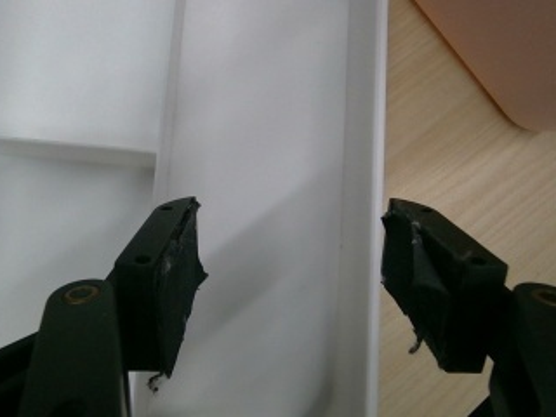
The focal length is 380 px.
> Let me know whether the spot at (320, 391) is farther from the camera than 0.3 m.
no
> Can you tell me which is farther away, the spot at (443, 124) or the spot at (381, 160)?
The spot at (443, 124) is more distant.
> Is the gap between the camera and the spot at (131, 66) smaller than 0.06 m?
no
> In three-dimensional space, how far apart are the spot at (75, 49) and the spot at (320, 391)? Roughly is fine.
The distance is about 0.17 m.
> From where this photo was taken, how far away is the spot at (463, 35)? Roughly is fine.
I'd say 0.17 m.
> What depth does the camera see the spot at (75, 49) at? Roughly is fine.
About 0.15 m from the camera.
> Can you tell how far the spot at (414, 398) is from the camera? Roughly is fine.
I'd say 0.16 m.
